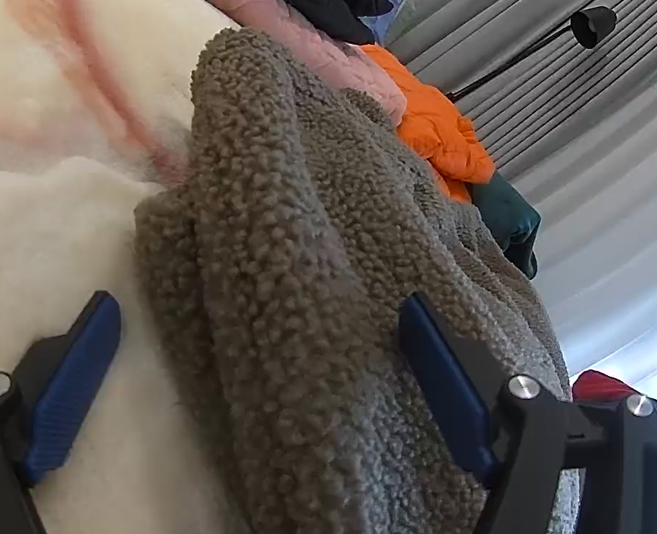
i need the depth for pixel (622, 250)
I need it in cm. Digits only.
125.9
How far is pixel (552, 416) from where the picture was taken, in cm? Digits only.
7.6
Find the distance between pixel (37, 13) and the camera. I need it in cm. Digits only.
12.7
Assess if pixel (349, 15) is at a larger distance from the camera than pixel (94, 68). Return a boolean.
true
